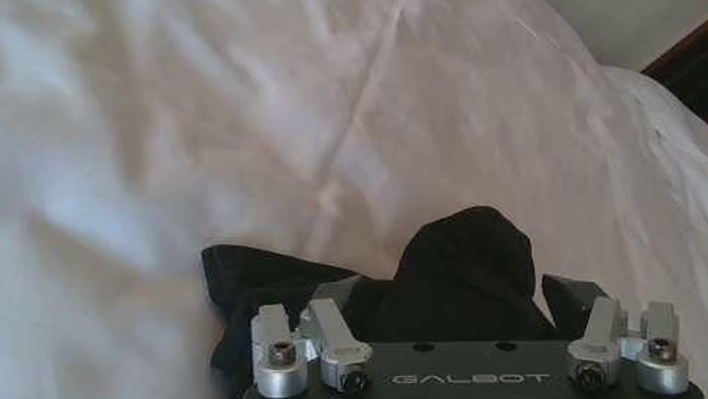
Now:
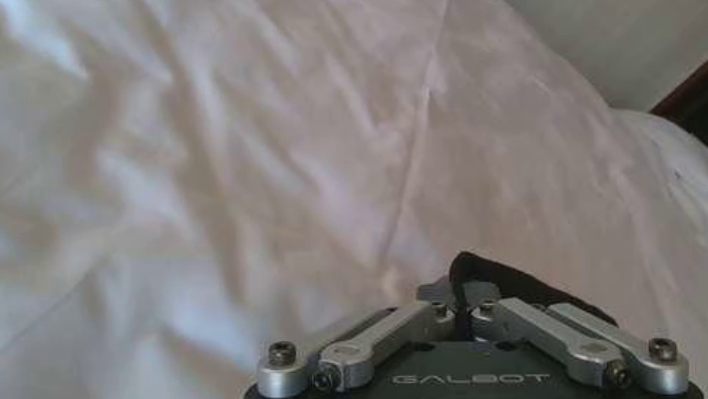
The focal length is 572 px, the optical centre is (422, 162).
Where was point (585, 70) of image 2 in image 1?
[575, 29]
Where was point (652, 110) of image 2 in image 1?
[639, 74]
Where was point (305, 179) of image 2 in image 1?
[242, 77]
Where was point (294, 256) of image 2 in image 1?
[215, 153]
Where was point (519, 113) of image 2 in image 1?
[498, 49]
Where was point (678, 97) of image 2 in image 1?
[666, 63]
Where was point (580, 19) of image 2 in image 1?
out of view
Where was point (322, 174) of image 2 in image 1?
[264, 74]
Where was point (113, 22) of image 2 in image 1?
out of view
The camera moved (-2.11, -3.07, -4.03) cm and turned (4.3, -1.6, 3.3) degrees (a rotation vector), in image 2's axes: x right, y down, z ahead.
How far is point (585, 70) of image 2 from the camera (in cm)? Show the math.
Match in image 1: (575, 29)
Lens distortion: small
Corrected for the turn = (575, 29) rotated by (-4.3, 1.6, -3.3) degrees = (583, 64)
Disparity in y = 64 - 70 = -6 px, too small to triangulate
Depth ≈ 353.0 cm
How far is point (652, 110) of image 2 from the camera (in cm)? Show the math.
Match in image 1: (639, 74)
Lens distortion: small
Corrected for the turn = (639, 74) rotated by (-4.3, 1.6, -3.3) degrees = (651, 104)
Disparity in y = 104 - 110 = -6 px, too small to triangulate
Depth ≈ 359.1 cm
